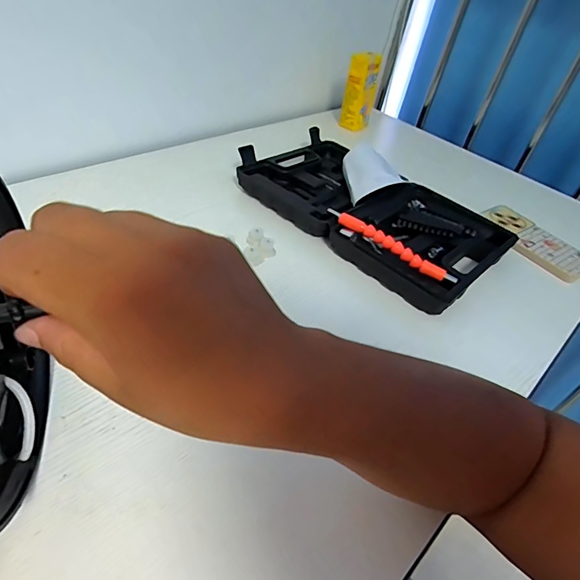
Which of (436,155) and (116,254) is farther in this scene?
(436,155)

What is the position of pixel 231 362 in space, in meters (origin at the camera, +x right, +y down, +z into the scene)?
(-0.019, 0.024, 0.136)

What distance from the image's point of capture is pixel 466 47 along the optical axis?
918 mm

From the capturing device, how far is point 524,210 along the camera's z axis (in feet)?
2.826

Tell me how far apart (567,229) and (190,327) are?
3.011ft

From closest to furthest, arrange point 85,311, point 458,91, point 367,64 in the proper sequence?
point 85,311, point 367,64, point 458,91

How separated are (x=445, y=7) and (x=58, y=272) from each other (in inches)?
41.91

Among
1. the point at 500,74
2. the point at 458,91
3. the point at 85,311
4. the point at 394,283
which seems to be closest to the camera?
the point at 85,311

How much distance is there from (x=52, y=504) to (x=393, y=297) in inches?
14.53

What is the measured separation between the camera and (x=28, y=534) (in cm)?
25.9

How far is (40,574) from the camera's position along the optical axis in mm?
245

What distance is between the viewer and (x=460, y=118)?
1.051 meters

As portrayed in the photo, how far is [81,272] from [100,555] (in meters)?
0.219

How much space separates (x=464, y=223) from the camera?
56.9 cm

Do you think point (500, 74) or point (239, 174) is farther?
point (500, 74)

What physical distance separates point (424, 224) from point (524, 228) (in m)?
0.183

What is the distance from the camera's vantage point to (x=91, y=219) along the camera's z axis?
149 millimetres

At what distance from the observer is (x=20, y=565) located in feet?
0.811

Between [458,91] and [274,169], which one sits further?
[458,91]

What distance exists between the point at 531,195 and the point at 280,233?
1.846 ft

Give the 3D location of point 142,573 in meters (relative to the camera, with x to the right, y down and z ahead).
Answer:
(-0.090, 0.172, 0.252)

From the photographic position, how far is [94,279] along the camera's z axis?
12.5 cm

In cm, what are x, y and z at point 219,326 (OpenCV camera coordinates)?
(-2.3, 1.2, 13.5)
